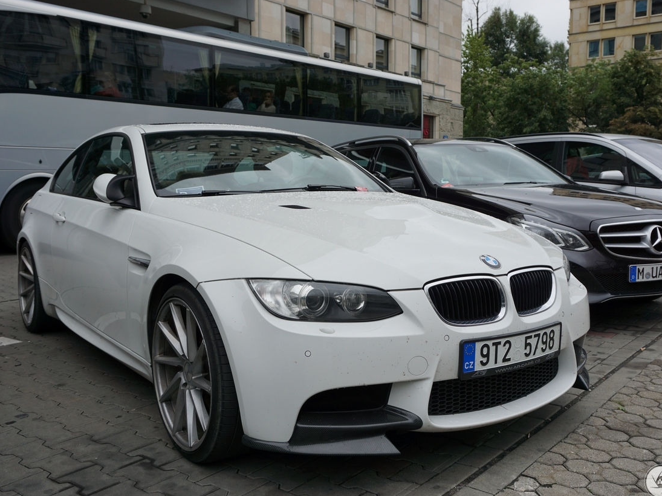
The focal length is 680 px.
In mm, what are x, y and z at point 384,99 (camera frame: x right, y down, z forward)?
(1236, -3412, 15575)

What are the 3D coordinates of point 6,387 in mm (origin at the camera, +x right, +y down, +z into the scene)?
(-1869, 804, 3968)

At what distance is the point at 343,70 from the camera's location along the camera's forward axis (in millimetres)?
14363

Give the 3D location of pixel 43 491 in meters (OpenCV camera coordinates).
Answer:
(-1.10, 0.93, 2.64)

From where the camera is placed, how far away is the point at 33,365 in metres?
4.39

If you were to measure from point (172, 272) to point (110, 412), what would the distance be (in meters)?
1.06

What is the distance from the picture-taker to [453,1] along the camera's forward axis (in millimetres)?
34391

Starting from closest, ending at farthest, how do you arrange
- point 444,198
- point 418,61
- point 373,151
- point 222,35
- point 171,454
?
point 171,454, point 444,198, point 373,151, point 222,35, point 418,61

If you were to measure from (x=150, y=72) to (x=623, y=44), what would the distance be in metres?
70.5

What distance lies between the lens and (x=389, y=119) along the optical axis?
15.7m

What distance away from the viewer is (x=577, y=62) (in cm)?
7327

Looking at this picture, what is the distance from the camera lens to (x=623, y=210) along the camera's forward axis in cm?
518

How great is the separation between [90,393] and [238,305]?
5.68 ft

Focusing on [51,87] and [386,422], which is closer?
[386,422]

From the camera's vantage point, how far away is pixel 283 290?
8.19 feet

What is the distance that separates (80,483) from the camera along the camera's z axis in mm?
2700

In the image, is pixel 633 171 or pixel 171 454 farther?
pixel 633 171

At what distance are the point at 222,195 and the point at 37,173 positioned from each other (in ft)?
24.4

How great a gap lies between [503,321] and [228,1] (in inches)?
808

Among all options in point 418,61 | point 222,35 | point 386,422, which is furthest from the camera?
point 418,61

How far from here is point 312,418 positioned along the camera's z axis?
97.6 inches

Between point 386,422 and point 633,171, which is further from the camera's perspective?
point 633,171

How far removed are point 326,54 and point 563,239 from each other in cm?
2269
